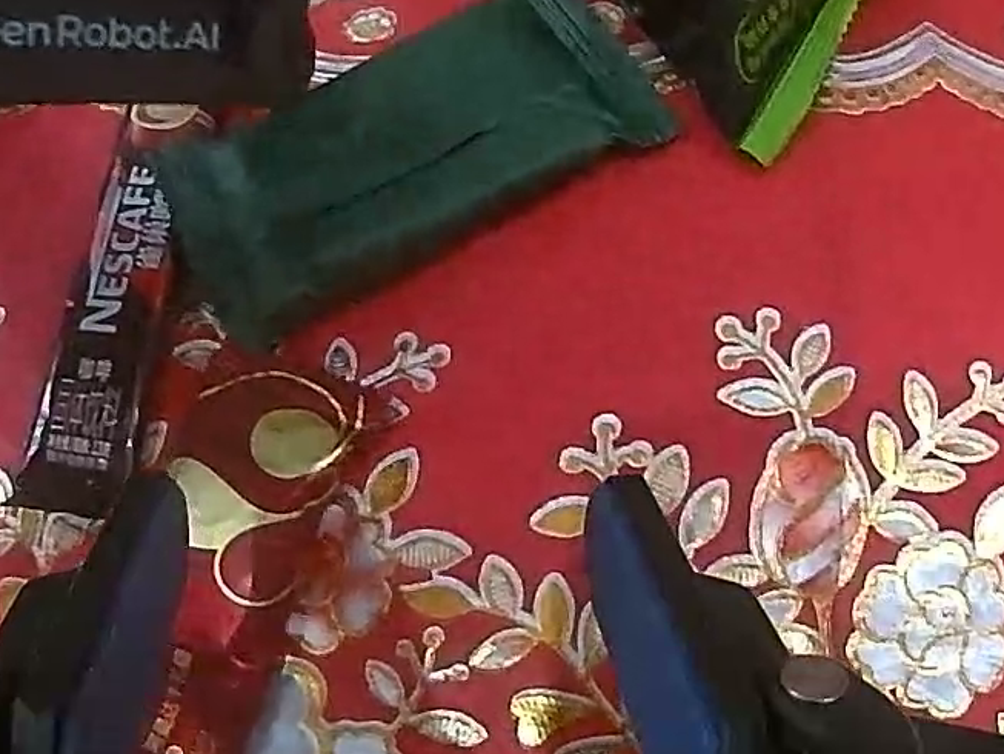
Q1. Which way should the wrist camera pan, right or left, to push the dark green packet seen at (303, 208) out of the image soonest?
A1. right

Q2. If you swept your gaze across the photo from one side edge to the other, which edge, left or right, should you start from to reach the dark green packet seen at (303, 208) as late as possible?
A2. right

